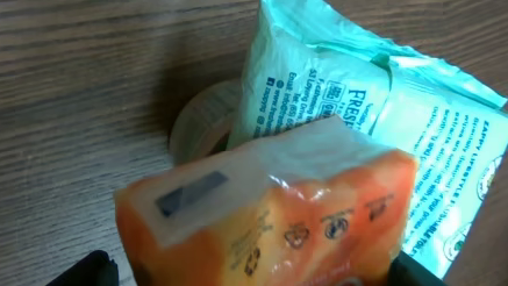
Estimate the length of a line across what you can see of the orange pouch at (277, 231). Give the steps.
Physical span ~ 5.2 cm
Opposite edges: (119, 231), (401, 231)
Span in the image = 401 - 119 = 282 px
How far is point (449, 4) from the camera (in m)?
0.213
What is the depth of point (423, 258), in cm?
10.1
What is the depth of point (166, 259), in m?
0.057
